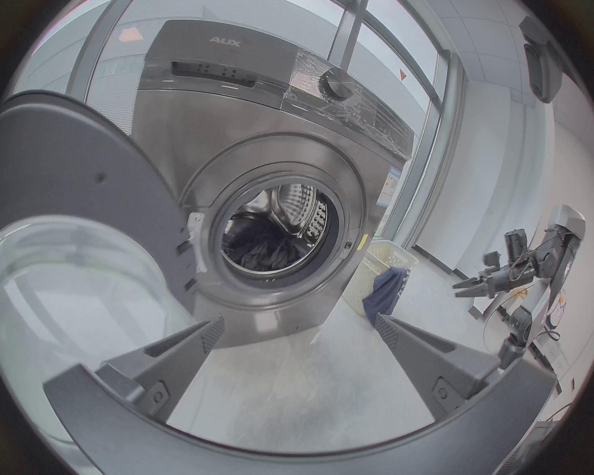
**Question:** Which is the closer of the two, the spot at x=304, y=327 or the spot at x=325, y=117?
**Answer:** the spot at x=325, y=117

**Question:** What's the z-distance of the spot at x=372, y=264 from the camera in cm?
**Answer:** 72.2 centimetres

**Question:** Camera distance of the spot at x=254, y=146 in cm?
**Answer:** 22.5 centimetres

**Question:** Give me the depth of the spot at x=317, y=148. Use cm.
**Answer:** 26.7 centimetres

